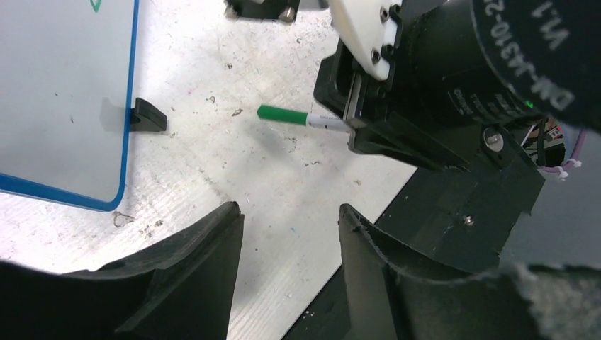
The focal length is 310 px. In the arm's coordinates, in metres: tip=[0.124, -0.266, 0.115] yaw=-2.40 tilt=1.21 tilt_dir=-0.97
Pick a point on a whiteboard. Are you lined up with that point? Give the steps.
Whiteboard: at (67, 38)
Spot straight below the gripper: (247, 230)
Offset right in the picture ≈ -0.113 m
Offset up in the picture ≈ 0.081 m
Picture right, in the arm's axes = (cos(yaw), sin(yaw)) = (cos(-2.40), sin(-2.40)) = (-0.737, -0.675)
Picture up, in the arm's axes = (-sin(yaw), cos(yaw)) = (0.675, -0.737)
Move = offset right × picture right + offset up × picture up = -0.113 × (-0.737, -0.675) + 0.081 × (0.675, -0.737) = (0.138, 0.017) m
Target = tip + move = (0.124, -0.266) + (0.138, 0.017) = (0.262, -0.249) m
Distance to move = √(0.138² + 0.017²) = 0.139 m
Lined up (within 0.02 m)? 0.139 ≥ 0.02, so no
